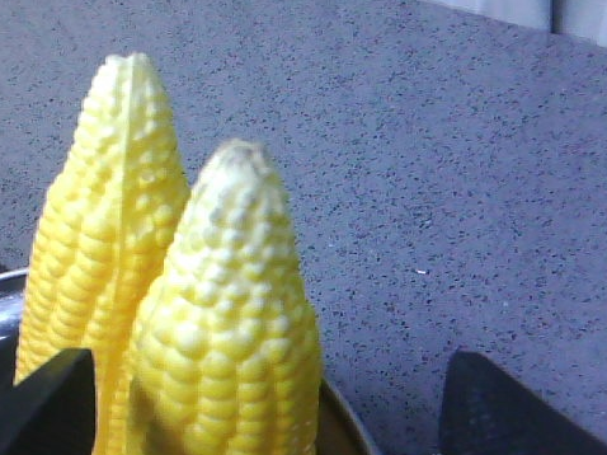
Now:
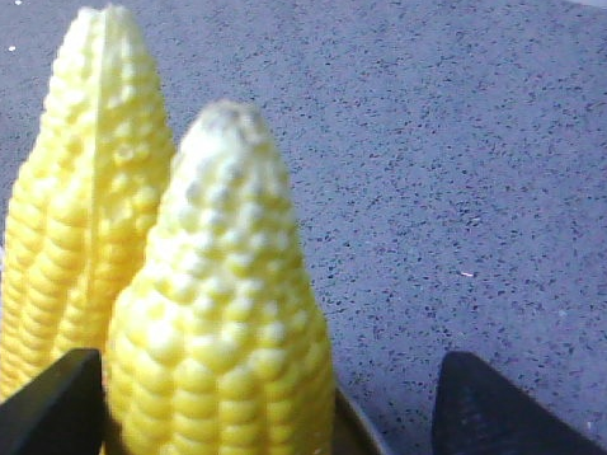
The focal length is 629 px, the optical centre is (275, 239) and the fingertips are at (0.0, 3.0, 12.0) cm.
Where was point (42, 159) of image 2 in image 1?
[73, 183]
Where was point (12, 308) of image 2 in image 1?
[40, 314]
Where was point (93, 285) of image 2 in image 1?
[119, 290]
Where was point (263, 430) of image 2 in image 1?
[272, 405]
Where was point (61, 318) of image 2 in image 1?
[89, 320]
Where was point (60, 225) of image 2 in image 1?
[91, 240]
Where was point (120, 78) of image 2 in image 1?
[144, 114]
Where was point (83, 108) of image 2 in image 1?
[112, 141]
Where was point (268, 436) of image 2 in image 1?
[276, 410]
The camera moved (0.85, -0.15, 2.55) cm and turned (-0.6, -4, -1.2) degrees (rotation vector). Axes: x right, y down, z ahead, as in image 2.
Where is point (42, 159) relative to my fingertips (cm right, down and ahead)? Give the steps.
Match in image 1: (73, 183)
Lens distortion: small
Without the rotation = (73, 183) rotated by (0.6, 4, 1.2) degrees = (122, 174)
Parallax in x = 122 - 42 = 80 px
Pixels from centre = 122 - 275 = -153 px
Depth = (focal length × move right - pixels from centre × move ahead) / parallax = (629 × 0.85 - (-153) × 2.55) / 80 = (534.65 - (-390.15)) / 80 = 924.8 / 80 = 11.6 cm
Right of the camera = (x - centre x) × depth / focal length = (42 - 275) × 11.6 / 629 = -4.3 cm
Down from the camera = (y - centre y) × depth / focal length = (159 - 239) × 11.6 / 629 = -1.5 cm
From the fingertips = (right, down, depth) - fingertips = (-4.3, -1.5, 11.6) - (0.0, 3.0, 12.0) = (-4.3, -4.5, -0.4) cm
Between the fingers? no
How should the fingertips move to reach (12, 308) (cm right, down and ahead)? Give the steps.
Match in image 1: (40, 314)
Lens distortion: small
Without the rotation = (40, 314) rotated by (0.6, 4, 1.2) degrees = (88, 301)
Parallax in x = 88 - 12 = 76 px
Pixels from centre = 88 - 275 = -187 px
Depth = (focal length × move right - pixels from centre × move ahead) / parallax = (629 × 0.85 - (-187) × 2.55) / 76 = (534.65 - (-476.85)) / 76 = 1011.5 / 76 = 13.3 cm
Right of the camera = (x - centre x) × depth / focal length = (12 - 275) × 13.3 / 629 = -5.6 cm
Down from the camera = (y - centre y) × depth / focal length = (308 - 239) × 13.3 / 629 = 1.5 cm
From the fingertips = (right, down, depth) - fingertips = (-5.6, 1.5, 13.3) - (0.0, 3.0, 12.0) = (-5.6, -1.5, 1.3) cm
Between the fingers? no
